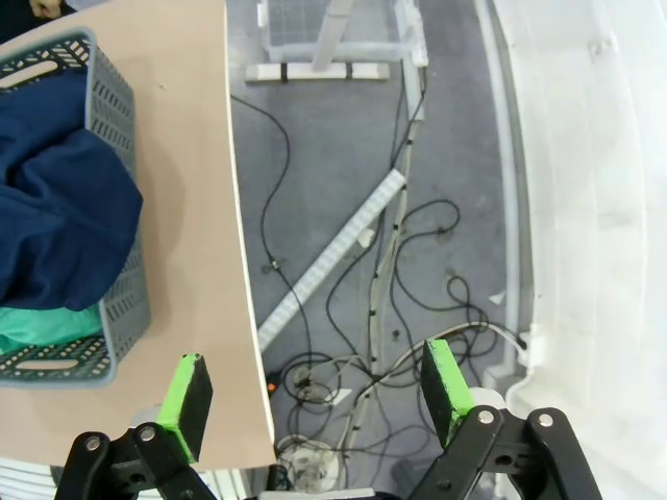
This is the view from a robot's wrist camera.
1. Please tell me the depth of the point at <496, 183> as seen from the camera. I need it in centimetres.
about 137.6 cm
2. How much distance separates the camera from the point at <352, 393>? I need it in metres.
about 1.364 m
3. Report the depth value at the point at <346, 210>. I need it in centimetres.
about 130.5 cm
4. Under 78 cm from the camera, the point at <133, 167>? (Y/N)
Y
